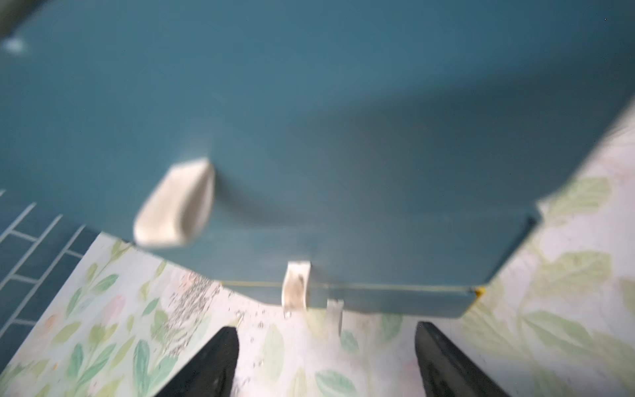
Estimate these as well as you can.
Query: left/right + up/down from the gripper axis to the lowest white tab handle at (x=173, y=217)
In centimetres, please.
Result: Left 3.2 centimetres, up 6.3 centimetres
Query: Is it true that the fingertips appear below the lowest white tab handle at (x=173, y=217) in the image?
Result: Yes
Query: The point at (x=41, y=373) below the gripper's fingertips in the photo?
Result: Yes
